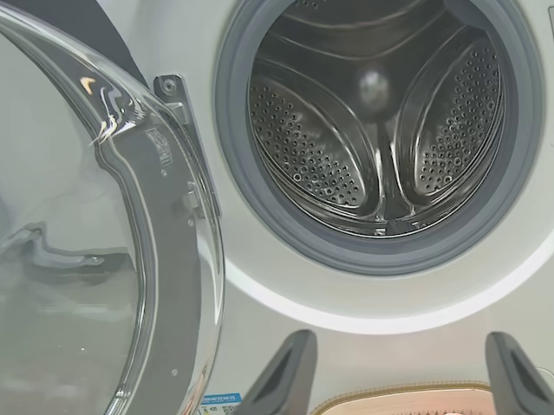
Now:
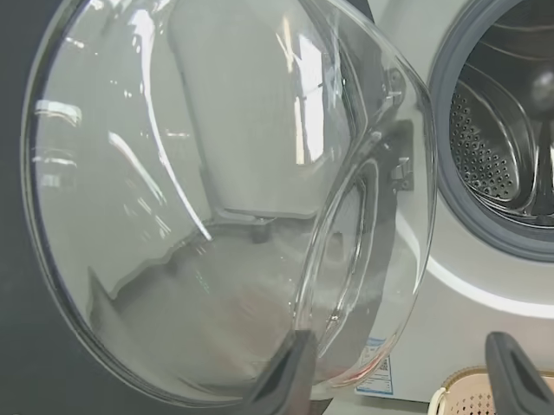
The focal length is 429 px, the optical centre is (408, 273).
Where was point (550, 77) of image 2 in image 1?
[375, 77]
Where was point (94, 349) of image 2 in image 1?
out of view
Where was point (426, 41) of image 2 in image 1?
[205, 47]
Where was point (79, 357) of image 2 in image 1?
out of view
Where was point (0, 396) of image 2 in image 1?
out of view
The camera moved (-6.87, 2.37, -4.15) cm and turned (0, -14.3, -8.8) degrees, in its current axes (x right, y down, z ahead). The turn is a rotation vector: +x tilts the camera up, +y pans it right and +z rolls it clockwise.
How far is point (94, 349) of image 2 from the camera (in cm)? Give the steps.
Match in image 1: out of view, so can't triangulate
Depth by eye ≈ 19.2 cm
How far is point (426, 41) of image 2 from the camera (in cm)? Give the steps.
Match in image 1: (205, 47)
Lens distortion: too large to triangulate
Depth by eye ≈ 44.1 cm
